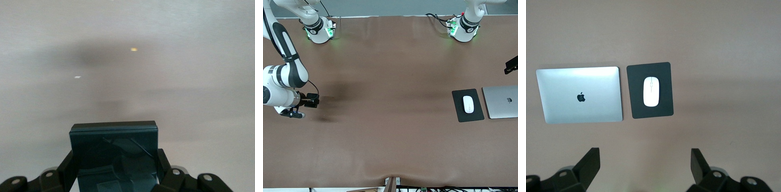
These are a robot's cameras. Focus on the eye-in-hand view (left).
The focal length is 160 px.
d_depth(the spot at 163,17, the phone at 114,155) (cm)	5.6
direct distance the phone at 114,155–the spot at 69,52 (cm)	14.5
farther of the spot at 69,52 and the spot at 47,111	spot at 47,111
